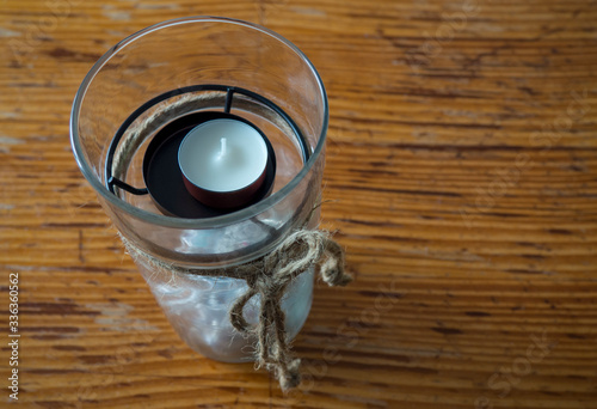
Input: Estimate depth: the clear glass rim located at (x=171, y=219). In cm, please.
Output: 34.0
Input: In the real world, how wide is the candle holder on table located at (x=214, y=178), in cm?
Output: 9.9
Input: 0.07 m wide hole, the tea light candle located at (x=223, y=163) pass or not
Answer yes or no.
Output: Yes
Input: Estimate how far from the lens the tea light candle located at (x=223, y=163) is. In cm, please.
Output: 39.1
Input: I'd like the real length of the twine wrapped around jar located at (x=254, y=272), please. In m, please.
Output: 0.126
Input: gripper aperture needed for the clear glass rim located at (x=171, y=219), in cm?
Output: 9.6
